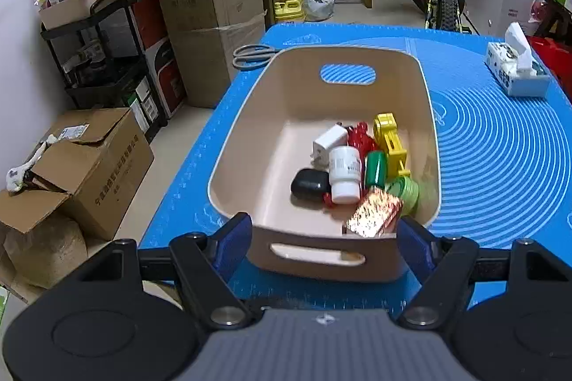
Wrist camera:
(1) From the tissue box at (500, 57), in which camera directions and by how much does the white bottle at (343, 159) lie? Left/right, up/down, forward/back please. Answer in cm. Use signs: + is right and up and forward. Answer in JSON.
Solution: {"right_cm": -33.0, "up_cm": -19.0, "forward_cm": -19.5}
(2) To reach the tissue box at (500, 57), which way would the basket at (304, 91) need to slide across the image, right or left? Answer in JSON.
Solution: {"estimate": "right"}
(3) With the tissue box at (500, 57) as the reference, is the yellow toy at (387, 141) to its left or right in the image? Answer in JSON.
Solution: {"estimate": "left"}
